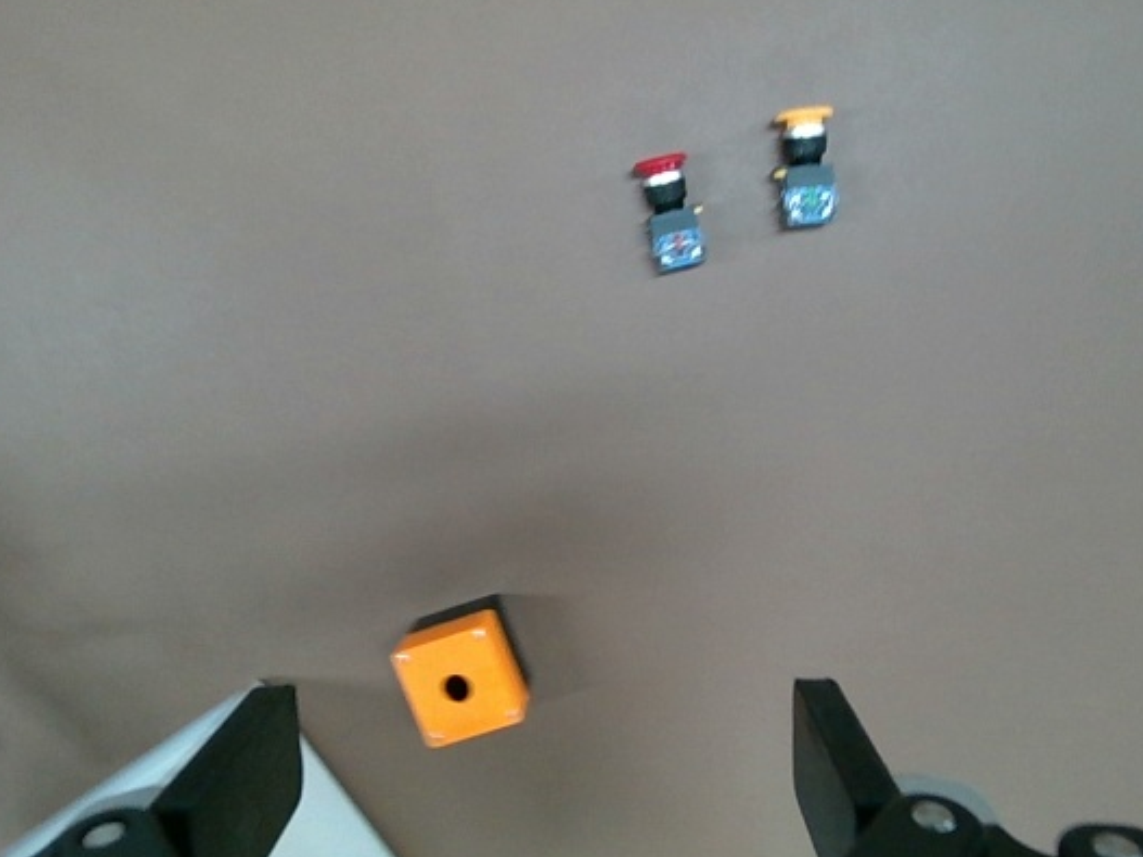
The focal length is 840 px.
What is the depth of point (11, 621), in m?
0.68
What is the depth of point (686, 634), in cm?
64.9
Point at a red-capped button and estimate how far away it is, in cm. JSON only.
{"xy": [671, 161], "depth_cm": 56.8}
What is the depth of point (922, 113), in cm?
57.9
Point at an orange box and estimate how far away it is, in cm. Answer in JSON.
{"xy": [458, 669], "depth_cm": 59.7}
